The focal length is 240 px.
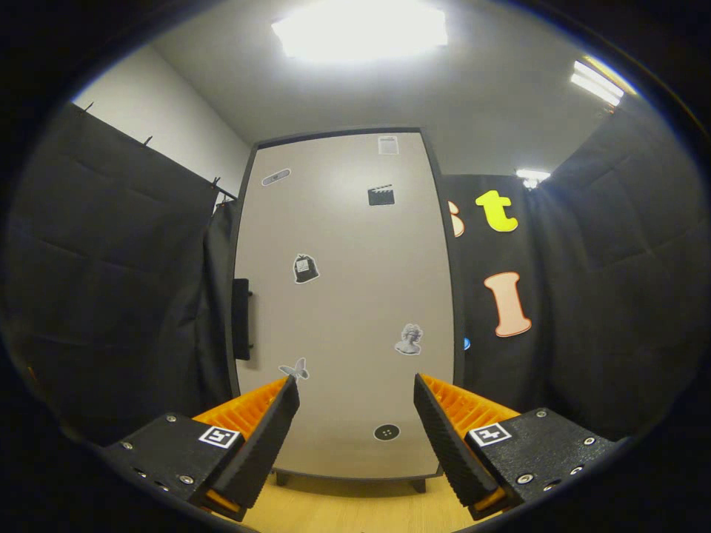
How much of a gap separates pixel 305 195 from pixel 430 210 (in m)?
0.223

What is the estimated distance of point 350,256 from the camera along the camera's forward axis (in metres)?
0.370

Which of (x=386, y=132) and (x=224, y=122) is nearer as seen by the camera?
(x=386, y=132)

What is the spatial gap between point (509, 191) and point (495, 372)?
1.064m

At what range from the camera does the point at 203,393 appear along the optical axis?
2.905 feet

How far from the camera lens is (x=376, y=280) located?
1.170ft

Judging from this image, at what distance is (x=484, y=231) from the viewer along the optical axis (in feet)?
3.637

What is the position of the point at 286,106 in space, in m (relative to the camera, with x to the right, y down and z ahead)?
(-0.726, -1.936, 1.895)

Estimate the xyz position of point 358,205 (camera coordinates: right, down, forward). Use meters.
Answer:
(0.004, -0.117, 0.387)

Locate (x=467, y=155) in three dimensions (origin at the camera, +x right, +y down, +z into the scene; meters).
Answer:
(1.332, -1.515, 2.298)

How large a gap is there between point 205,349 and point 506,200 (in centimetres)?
185.1

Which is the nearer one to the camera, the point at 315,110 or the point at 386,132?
the point at 386,132

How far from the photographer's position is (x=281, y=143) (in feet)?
1.517

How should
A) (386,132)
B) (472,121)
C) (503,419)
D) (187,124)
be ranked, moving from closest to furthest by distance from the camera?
(503,419)
(386,132)
(187,124)
(472,121)

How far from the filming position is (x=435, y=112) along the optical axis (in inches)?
71.65

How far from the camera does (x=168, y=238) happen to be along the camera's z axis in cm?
102.1

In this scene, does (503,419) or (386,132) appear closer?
(503,419)

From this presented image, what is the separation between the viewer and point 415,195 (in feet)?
1.234

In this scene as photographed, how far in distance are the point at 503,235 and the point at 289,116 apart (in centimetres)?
247.3

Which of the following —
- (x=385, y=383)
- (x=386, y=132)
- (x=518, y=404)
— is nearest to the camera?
(x=385, y=383)

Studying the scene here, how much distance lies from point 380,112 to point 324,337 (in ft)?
8.457

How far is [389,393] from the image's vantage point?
320 millimetres

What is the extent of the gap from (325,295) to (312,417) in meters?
0.256
